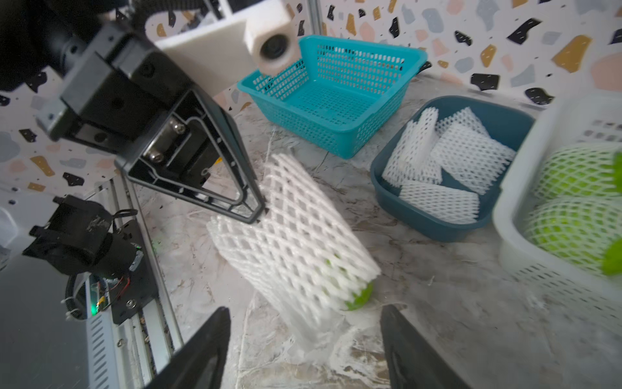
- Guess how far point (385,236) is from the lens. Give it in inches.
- 13.3 in
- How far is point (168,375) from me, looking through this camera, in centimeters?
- 6.0 cm
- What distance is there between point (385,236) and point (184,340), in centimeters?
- 33.0 cm
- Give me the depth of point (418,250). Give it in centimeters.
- 31.6 cm
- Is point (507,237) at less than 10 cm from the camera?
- nope
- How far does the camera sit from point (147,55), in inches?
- 4.1 in
